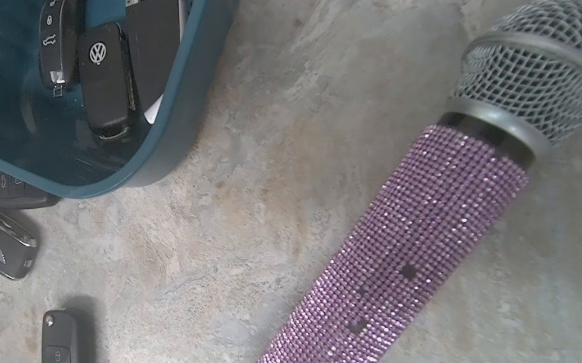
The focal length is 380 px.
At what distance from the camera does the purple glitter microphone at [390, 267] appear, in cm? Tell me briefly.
That's 16.9 cm.
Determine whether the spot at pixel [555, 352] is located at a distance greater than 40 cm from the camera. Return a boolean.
false
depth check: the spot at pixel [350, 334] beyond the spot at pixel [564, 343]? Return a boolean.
false
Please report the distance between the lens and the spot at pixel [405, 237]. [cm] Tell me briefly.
Depth: 16.9 cm.
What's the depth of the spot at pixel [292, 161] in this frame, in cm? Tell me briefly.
It's roughly 21.8 cm from the lens.
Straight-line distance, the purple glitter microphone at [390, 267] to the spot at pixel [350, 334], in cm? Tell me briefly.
Roughly 3.1 cm in a straight line.
